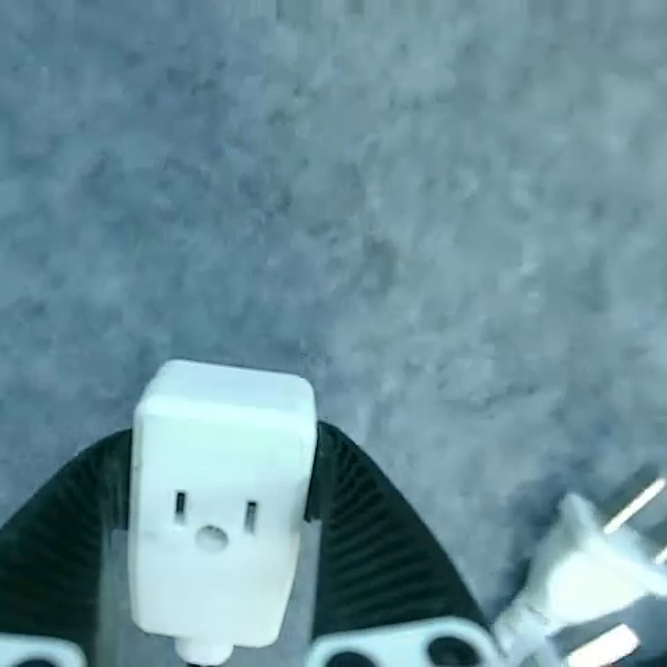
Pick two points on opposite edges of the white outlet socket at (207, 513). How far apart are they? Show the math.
Actual size ≈ 3.1 cm
Edges: (129, 503), (299, 525)
Size in the image = sqrt((299 - 129)^2 + (525 - 503)^2) = 171 px
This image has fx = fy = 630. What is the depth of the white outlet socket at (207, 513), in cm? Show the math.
Depth = focal length * actual size / size in the image = 630 * 3.1 / 171 = 11.4 cm
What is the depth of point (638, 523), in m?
0.133
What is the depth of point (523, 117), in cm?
11.9
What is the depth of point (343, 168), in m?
0.123
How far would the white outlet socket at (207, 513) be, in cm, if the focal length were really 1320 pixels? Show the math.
Depth = focal length * actual size / size in the image = 1320 * 3.1 / 171 = 23.9 cm
